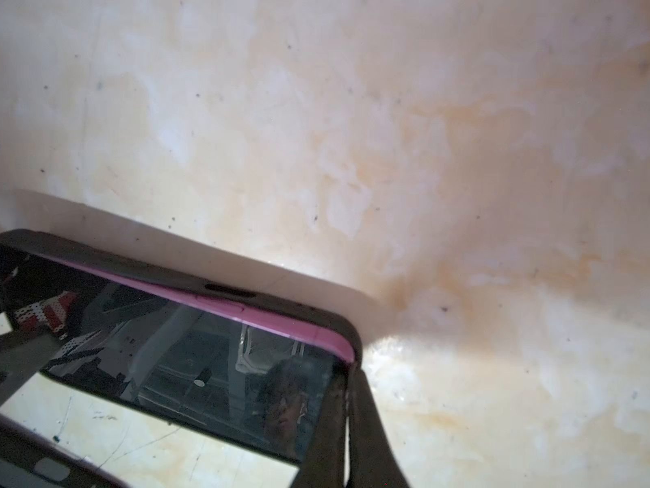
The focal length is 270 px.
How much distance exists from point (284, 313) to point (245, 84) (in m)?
0.069

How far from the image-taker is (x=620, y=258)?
7.2cm

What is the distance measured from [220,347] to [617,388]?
142mm

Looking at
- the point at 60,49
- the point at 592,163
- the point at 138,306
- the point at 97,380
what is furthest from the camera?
the point at 97,380

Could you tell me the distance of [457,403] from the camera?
0.336 feet

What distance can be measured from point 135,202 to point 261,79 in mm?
63

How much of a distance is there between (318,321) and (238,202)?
0.154 feet

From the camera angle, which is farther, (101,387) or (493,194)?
(101,387)

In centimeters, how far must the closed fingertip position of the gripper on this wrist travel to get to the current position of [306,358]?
1.8

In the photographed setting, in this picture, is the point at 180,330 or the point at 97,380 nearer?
the point at 180,330

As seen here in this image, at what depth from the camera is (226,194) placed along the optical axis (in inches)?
3.70

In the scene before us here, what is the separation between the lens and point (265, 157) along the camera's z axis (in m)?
0.087

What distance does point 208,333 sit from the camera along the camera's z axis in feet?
0.361

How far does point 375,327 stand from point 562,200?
0.068m

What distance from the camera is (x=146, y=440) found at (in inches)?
6.21

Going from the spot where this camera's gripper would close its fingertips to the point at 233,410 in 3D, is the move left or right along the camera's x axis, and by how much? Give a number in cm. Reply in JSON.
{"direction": "left", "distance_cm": 4.5}

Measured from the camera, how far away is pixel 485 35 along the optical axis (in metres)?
0.063

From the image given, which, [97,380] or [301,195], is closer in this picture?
[301,195]

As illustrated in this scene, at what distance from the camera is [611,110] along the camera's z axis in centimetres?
6.1

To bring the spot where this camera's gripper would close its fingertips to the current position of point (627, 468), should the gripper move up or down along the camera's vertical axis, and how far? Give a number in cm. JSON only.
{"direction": "down", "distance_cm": 3.1}

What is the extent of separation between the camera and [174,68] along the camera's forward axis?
84 millimetres

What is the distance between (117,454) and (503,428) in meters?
0.204

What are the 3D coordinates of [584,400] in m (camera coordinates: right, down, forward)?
(0.091, 0.052, 0.089)

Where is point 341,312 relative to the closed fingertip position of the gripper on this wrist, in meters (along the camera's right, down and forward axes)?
(0.000, -0.025, 0.005)

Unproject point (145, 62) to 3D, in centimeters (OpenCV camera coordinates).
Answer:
(-5.3, -5.1, 8.5)

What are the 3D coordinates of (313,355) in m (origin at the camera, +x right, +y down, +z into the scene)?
(-0.004, 0.038, 0.102)

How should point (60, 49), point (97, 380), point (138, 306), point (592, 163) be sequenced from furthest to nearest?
point (97, 380) → point (138, 306) → point (60, 49) → point (592, 163)
